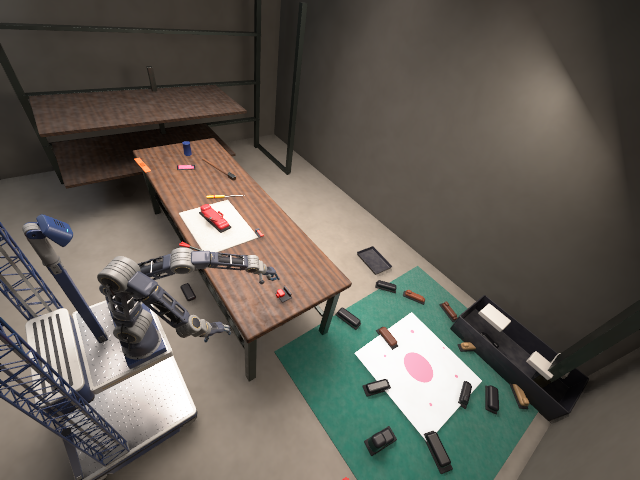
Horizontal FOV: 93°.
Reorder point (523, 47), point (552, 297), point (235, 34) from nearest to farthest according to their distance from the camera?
point (523, 47), point (552, 297), point (235, 34)

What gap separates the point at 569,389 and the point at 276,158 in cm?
422.4

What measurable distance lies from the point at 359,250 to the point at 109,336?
245.3cm

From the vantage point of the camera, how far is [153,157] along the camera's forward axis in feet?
9.298

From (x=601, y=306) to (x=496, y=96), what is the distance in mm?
1773

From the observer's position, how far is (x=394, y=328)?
2.693 m

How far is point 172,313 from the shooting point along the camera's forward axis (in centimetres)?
113.0

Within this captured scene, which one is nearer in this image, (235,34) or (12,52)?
(12,52)

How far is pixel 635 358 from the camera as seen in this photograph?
6.813 feet

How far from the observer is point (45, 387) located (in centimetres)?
109.7

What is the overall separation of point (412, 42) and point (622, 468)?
3.163 m

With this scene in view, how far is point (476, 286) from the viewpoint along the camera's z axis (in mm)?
3048

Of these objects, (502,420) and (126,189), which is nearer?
(502,420)

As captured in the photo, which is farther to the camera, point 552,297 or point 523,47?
point 552,297

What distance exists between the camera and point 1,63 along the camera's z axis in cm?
261.0

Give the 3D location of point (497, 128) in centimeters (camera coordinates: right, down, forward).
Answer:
(142.1, -89.2, 242.9)

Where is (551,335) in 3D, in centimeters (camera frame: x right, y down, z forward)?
(200.3, 82.6, 262.5)

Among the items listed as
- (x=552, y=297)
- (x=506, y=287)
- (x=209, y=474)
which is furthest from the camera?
(x=506, y=287)

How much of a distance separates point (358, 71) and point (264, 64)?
1704 mm

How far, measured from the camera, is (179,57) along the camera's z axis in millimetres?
3654

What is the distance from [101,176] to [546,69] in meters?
3.778

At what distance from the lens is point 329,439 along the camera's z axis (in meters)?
2.021

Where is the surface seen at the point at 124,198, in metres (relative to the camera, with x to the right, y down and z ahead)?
(-2.210, -0.469, 3.431)
